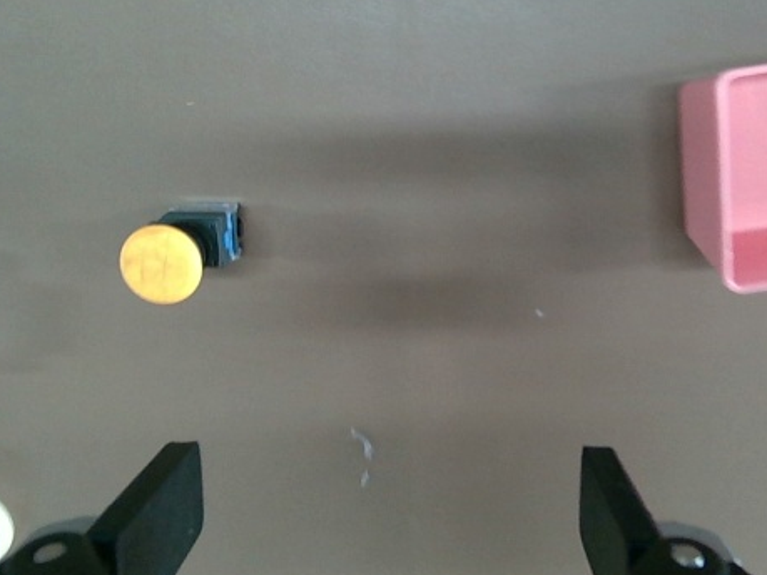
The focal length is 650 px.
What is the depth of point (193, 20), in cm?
35.4
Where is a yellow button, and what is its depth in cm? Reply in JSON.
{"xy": [159, 254], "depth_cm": 30.3}
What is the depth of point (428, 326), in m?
0.397
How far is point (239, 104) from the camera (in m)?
0.365
